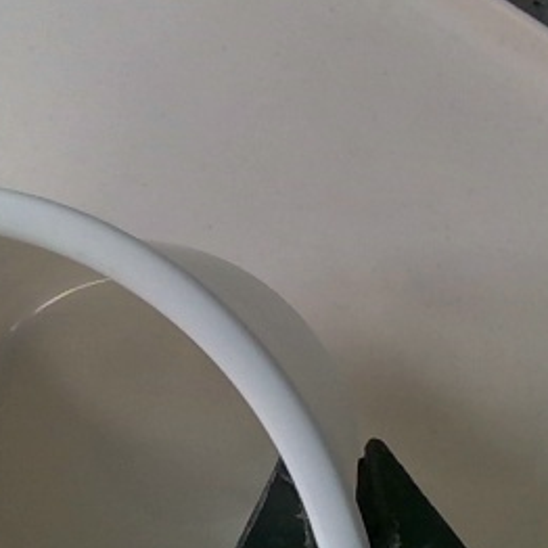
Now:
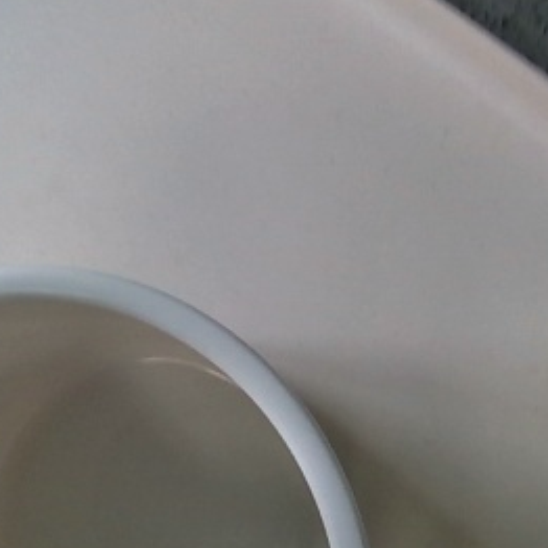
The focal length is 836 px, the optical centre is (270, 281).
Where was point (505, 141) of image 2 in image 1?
[388, 17]
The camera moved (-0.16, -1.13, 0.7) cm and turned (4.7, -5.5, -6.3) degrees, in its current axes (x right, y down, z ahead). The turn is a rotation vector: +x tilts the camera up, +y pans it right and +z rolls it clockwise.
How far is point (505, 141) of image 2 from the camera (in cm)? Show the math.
In image 1: (388, 17)
Lens distortion: small
With the camera's turn undone = (388, 17) rotated by (-4.7, 5.5, 6.3) degrees = (492, 105)
Shift in y = 105 - 141 = -36 px
Pixels from centre = 105 - 281 = -176 px
Depth = (focal length · move down - pixels from centre · move ahead) / shift = (836 · (-1.13) - (-176) · 0.7) / (-36) = (-944.68 - (-123.2)) / (-36) = -821.48 / (-36) = 22.8 cm
